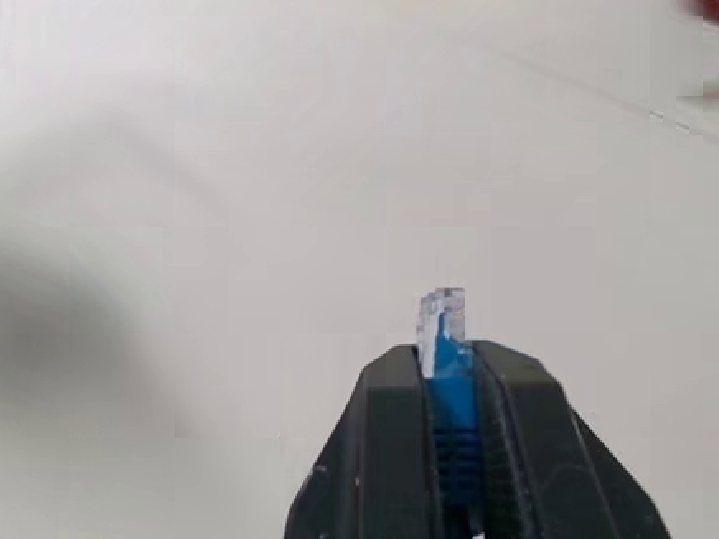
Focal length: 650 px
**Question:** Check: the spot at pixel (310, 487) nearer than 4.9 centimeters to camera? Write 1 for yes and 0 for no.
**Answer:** 0

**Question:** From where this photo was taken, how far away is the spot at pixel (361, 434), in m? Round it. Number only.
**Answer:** 0.07

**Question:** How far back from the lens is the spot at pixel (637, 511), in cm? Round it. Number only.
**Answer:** 6

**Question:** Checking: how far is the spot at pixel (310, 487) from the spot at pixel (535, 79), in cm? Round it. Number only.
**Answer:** 26

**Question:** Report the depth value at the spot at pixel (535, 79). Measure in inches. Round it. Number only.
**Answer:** 11

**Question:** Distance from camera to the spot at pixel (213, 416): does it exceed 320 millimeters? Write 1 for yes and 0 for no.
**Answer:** 0

